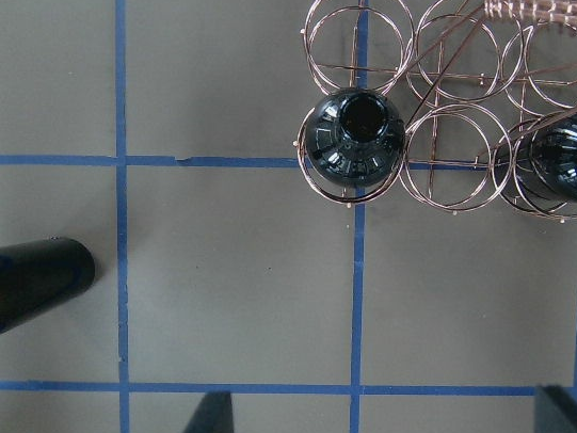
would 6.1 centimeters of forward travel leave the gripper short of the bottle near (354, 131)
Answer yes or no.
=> Yes
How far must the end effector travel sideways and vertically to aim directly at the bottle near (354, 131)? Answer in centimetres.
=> Left by 0.7 centimeters; up by 9.3 centimeters
